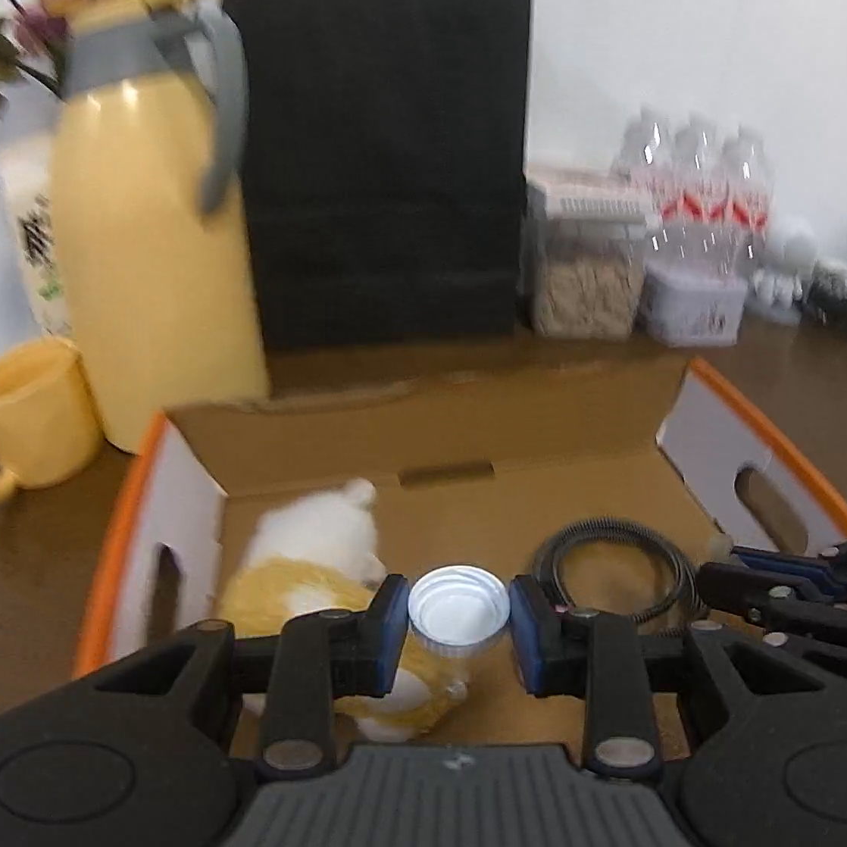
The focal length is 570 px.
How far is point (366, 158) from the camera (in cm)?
41.1
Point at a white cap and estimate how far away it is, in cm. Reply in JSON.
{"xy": [458, 611], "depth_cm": 13.4}
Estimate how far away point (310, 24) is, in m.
0.340
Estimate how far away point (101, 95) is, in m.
0.235
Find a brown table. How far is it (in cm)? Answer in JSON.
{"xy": [842, 414], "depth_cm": 43.9}
